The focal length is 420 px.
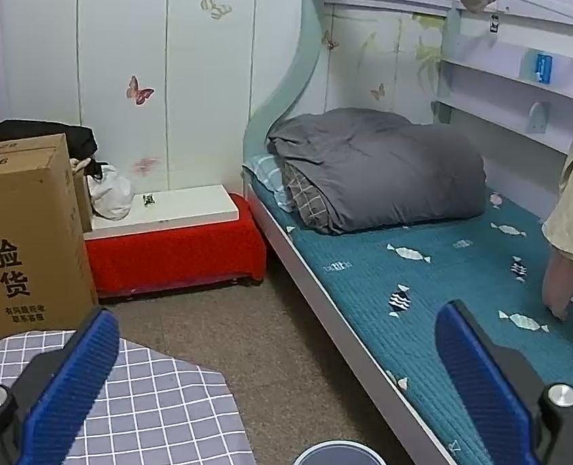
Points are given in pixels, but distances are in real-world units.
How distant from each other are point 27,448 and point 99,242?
1661 millimetres

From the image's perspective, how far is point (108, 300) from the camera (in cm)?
179.7

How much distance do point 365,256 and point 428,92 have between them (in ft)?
4.209

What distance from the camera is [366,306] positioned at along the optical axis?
1.226 metres

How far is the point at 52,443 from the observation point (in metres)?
0.079

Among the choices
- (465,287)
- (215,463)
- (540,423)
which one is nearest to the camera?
(540,423)

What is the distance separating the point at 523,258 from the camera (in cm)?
145.5

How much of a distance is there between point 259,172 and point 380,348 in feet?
3.679

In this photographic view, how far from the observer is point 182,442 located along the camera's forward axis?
0.510 m

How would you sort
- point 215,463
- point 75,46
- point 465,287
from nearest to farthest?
point 215,463, point 465,287, point 75,46

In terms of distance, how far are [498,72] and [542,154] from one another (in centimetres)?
44.5

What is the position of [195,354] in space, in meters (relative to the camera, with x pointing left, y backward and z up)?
(0.355, -1.574, -0.487)

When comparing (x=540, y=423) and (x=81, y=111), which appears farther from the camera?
(x=81, y=111)

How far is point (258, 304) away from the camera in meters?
1.867

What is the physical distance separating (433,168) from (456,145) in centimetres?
19.2

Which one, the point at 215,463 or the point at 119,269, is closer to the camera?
the point at 215,463

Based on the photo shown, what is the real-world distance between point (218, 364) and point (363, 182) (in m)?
0.886

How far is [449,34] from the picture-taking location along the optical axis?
2.054 meters

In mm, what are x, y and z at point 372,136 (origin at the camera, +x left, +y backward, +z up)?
(-381, -1783, 418)

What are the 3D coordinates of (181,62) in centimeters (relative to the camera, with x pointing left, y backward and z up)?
(46.6, -170.3, 74.8)

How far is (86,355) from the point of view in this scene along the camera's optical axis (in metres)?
0.100

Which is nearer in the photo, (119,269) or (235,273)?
(119,269)

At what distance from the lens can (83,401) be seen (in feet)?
0.320
